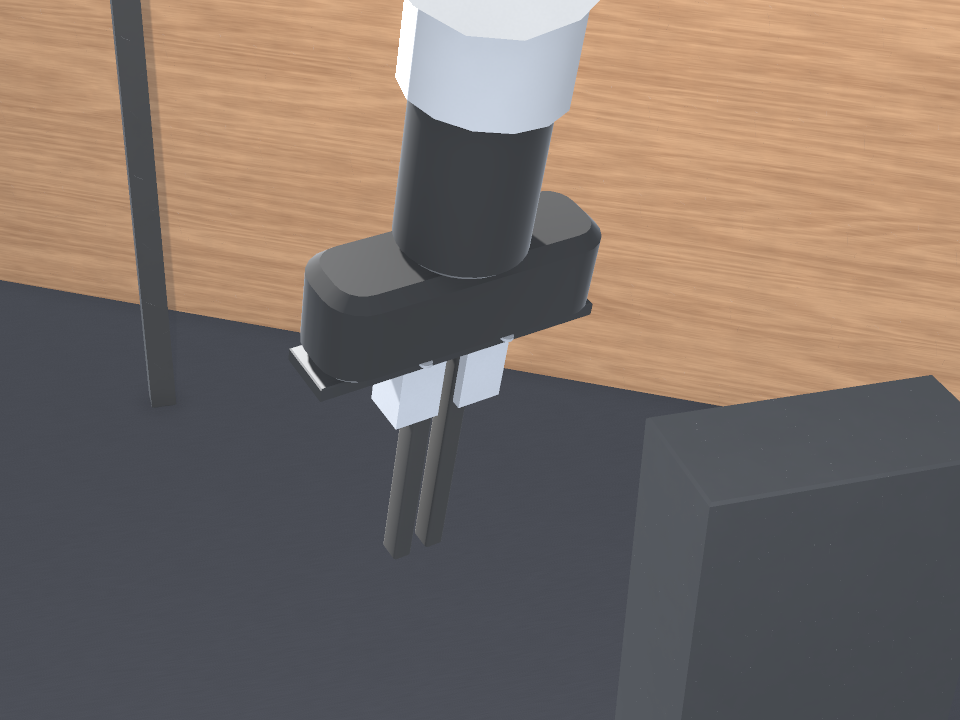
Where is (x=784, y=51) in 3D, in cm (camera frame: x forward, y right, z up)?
(274.4, 55.2, 55.9)

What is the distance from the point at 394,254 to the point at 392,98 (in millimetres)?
2556

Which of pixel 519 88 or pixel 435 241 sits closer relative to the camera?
pixel 519 88

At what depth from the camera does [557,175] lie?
299.3 centimetres

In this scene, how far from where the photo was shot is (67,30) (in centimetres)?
314.0

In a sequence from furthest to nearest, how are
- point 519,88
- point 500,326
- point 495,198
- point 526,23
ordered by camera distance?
point 500,326 > point 495,198 > point 519,88 > point 526,23

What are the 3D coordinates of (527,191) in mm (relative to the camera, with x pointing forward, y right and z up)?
(482, 15, 54)

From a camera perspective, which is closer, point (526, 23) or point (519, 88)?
point (526, 23)

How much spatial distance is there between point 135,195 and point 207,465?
53.1cm

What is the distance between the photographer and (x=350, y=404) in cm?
311.4

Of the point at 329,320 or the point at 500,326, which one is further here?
the point at 500,326

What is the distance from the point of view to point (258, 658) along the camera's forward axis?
2.461 meters

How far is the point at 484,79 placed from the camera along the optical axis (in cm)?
44.1

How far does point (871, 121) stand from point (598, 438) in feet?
2.648

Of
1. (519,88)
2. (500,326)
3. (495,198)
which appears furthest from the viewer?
(500,326)

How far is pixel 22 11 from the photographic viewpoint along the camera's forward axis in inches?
123.90

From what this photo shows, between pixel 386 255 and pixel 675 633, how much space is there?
5.047 ft

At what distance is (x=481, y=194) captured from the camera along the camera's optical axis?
47.4cm

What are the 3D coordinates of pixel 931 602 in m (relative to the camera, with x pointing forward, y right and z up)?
(2.016, 0.601, -0.323)

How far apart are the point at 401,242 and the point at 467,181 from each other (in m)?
0.041

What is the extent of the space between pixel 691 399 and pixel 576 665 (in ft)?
2.813

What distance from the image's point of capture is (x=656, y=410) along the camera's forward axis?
3129 mm

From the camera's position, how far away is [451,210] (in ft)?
1.570
